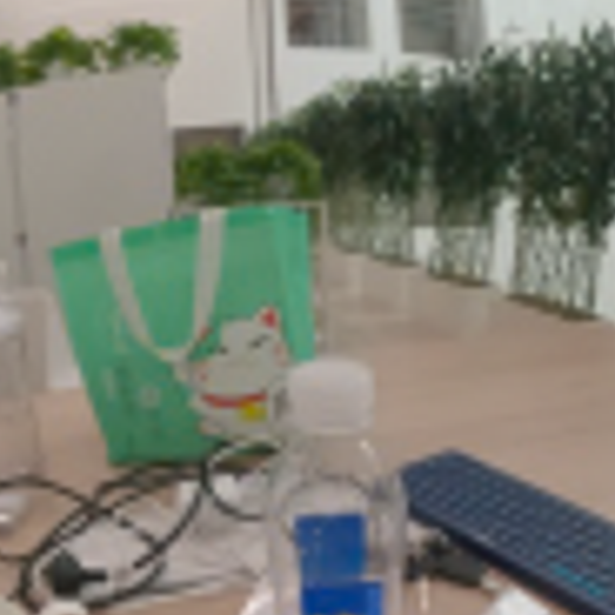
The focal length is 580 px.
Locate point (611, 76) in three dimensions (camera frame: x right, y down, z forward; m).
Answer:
(1.354, -1.148, 2.277)

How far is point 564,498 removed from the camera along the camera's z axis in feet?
1.65

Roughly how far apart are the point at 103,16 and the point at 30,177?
5.27 m

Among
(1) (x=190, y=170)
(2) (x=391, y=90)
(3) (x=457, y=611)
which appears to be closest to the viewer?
(3) (x=457, y=611)

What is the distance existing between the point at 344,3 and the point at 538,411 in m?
7.22

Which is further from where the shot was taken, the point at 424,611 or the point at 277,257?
the point at 277,257

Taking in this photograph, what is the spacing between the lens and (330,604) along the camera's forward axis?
0.650 feet

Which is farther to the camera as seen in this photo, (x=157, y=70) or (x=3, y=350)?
(x=157, y=70)

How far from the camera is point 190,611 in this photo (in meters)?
0.37

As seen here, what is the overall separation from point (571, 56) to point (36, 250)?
9.143ft

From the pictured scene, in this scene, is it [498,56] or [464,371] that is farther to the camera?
[498,56]

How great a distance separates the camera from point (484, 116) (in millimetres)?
3173

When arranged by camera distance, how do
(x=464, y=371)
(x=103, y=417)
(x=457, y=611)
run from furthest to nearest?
(x=464, y=371)
(x=103, y=417)
(x=457, y=611)

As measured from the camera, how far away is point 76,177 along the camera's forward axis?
273.0 centimetres

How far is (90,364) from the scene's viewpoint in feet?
1.95

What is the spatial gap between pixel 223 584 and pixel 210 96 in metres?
7.38

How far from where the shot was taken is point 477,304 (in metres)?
2.93

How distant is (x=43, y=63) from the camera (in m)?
2.68

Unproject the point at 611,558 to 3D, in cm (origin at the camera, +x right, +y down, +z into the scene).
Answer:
(23.8, 18.3, 37.8)

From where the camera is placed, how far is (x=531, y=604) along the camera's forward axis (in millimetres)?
339

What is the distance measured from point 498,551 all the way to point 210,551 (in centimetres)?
23.1

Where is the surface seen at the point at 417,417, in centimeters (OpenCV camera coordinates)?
(14.0, 13.7, 72.3)

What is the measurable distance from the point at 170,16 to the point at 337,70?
7.561ft
